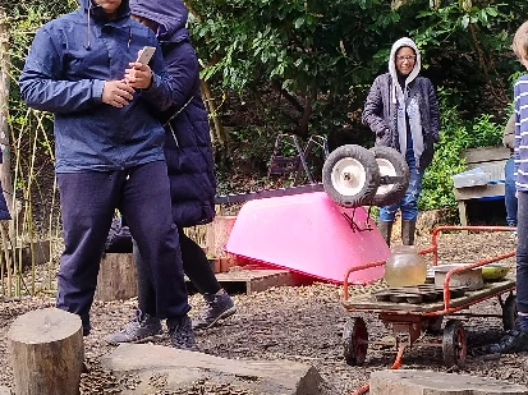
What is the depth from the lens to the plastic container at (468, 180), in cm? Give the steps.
Edges: (451, 180), (490, 176)
Actual size across the view ~ 39.8 cm
Size in pixels = sqrt((490 - 451)**2 + (180 - 176)**2) = 39 px
Focal length ~ 1020 px
Distance from the camera = focal length * actual size / size in pixels = 1020 * 39.8 / 39 = 1040.9 cm
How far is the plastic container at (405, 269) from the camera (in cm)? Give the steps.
Edges: (384, 268), (427, 268)
Actual size across the view ~ 21.9 cm
Size in pixels = 427 - 384 = 43 px
Distance from the camera = focal length * actual size / size in pixels = 1020 * 21.9 / 43 = 519.5 cm
